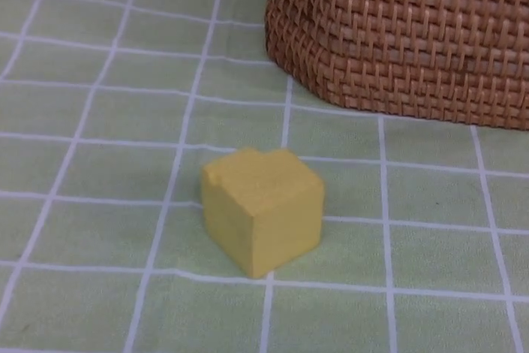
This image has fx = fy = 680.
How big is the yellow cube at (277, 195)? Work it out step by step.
Physical size ~ 5.1 cm
Edge pixels: (208, 234), (317, 174)
Apparent size = sqrt((317 - 208)**2 + (234 - 174)**2) = 124 px
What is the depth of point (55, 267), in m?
0.26
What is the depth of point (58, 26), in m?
0.37
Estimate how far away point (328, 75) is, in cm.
33.4
